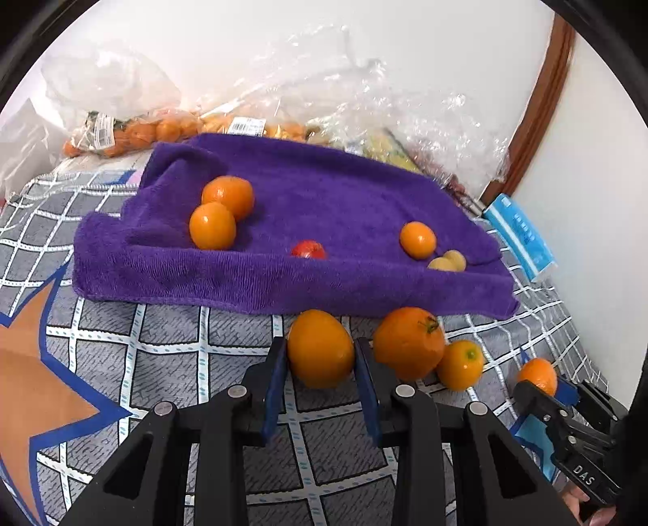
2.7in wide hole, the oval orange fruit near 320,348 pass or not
yes
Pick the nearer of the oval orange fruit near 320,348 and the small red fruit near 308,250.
the oval orange fruit
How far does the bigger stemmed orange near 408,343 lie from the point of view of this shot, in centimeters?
12.2cm
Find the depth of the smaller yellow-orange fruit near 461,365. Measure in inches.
5.0in
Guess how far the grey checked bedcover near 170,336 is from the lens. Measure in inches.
4.4in
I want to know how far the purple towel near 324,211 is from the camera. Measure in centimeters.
23.1cm
